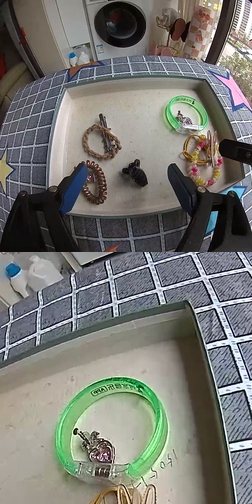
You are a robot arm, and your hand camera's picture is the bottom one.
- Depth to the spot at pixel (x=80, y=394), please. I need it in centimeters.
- 20.8cm
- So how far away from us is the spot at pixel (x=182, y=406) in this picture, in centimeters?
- 18.9cm
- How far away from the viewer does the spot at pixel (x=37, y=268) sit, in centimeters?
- 117.4cm
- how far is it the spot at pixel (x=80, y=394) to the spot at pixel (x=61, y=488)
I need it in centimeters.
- 6.7cm
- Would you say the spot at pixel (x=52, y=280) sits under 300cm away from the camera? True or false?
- True
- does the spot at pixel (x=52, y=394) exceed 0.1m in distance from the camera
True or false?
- True
